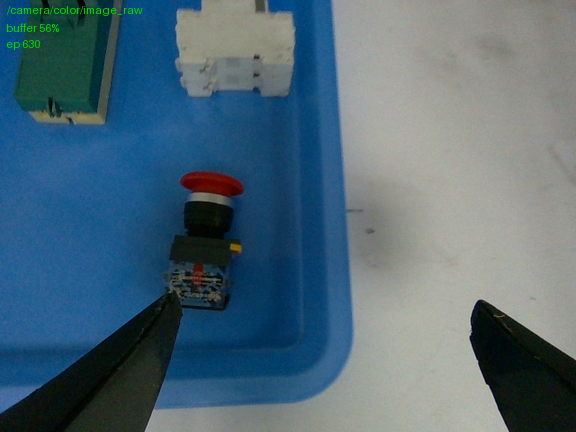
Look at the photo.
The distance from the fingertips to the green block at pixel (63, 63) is 22.3 cm.
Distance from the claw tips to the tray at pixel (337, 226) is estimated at 11.5 cm.
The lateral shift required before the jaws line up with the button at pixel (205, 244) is 5.3 cm left.
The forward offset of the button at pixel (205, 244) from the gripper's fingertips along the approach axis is 8.7 cm.
